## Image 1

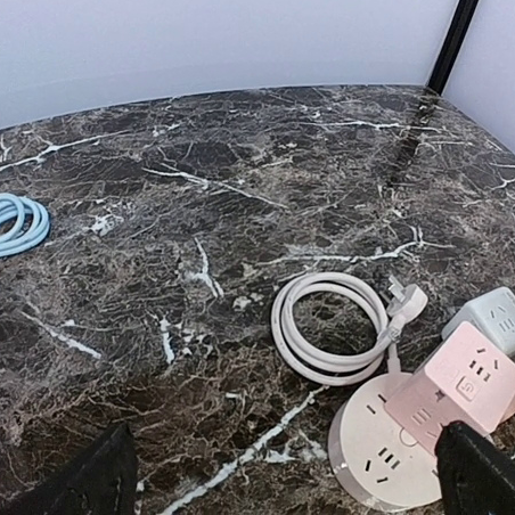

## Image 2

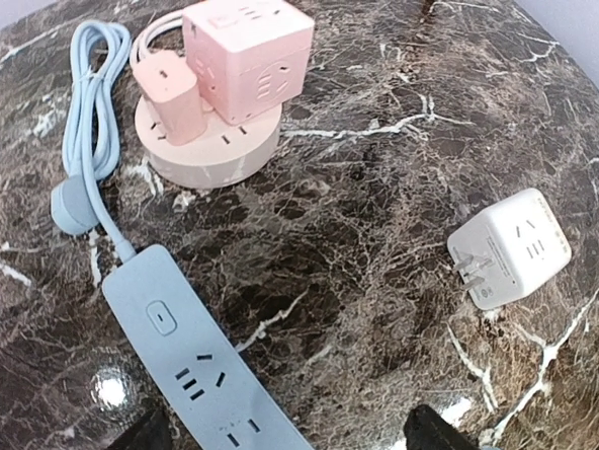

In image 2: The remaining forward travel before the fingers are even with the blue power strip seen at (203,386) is 53 millimeters.
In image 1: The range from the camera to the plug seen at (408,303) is 309 millimeters.
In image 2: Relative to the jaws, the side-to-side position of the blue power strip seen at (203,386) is 43 millimeters left.
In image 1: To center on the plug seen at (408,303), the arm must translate right.
